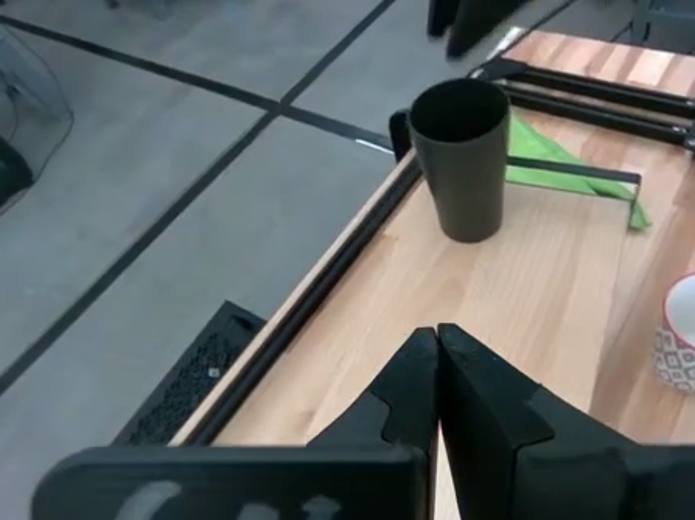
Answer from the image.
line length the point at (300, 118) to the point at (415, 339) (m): 2.19
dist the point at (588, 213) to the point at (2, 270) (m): 2.35
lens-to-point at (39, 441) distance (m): 1.62
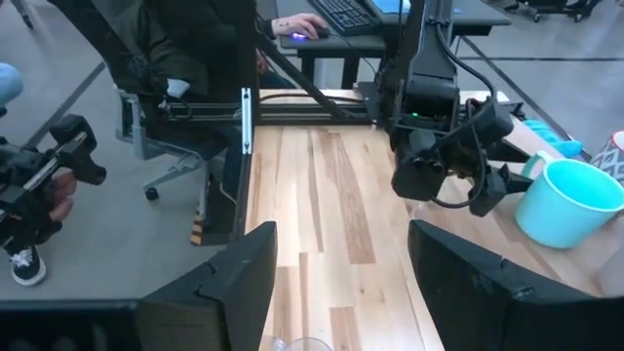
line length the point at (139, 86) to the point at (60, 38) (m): 3.48
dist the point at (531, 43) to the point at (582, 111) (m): 1.44
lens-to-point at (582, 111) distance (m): 2.63
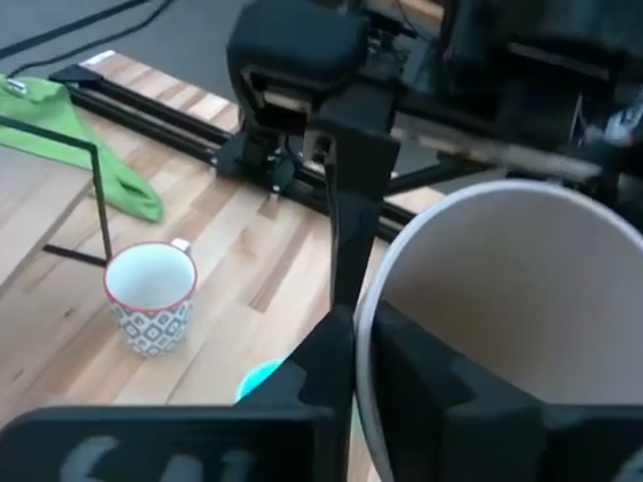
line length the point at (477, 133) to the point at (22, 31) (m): 2.81
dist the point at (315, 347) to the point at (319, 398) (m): 0.02
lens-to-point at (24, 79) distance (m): 0.63
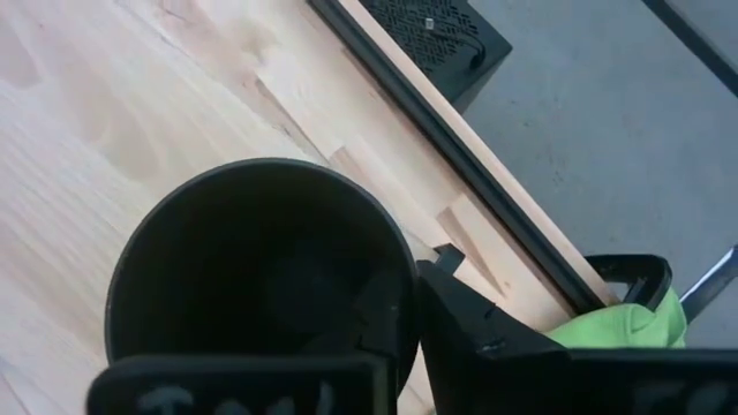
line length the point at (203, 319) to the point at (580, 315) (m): 0.37
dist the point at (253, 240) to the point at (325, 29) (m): 0.34
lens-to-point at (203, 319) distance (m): 0.12
